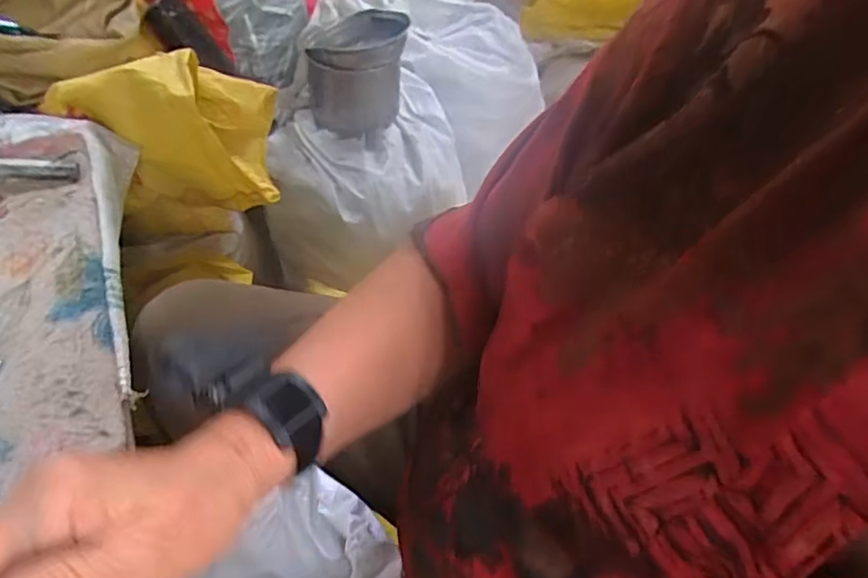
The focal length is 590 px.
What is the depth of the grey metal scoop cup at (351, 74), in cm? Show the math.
Edges: (358, 11), (358, 138)
Actual span ≈ 18.8 cm
Span in pixels = 138 − 11 = 127 px
Depth = focal length × actual span ÷ span in pixels = 590 × 18.8 ÷ 127 = 87.3 cm
